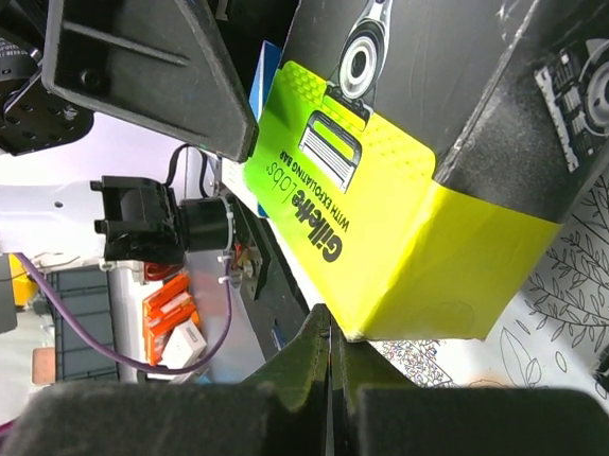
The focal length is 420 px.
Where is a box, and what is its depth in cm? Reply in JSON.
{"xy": [437, 132], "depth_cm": 8.9}
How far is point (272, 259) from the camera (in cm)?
42.4
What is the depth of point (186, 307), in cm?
81.0
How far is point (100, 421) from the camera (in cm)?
3.2
